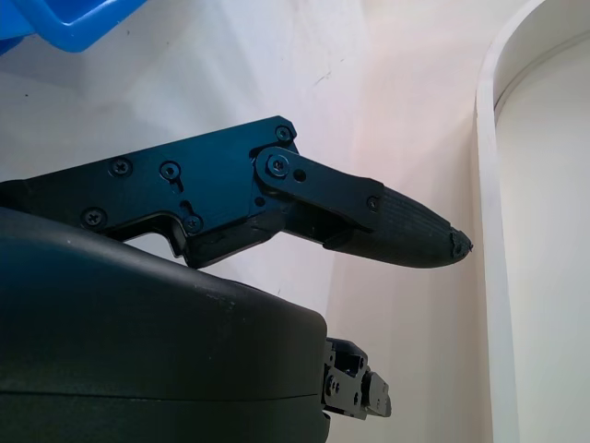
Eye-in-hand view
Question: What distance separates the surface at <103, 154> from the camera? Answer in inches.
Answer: 8.3 in

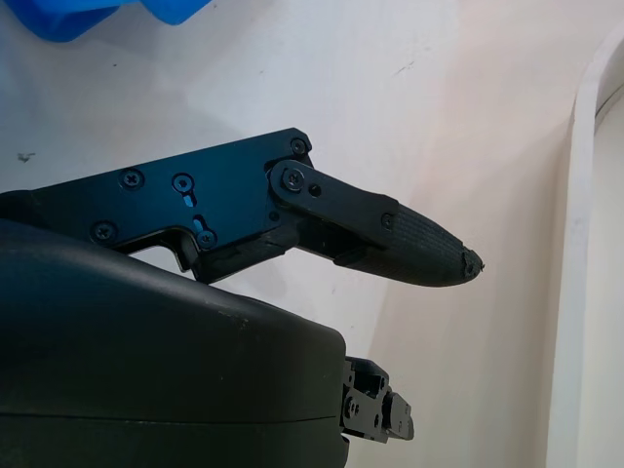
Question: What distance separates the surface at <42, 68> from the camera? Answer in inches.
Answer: 6.1 in

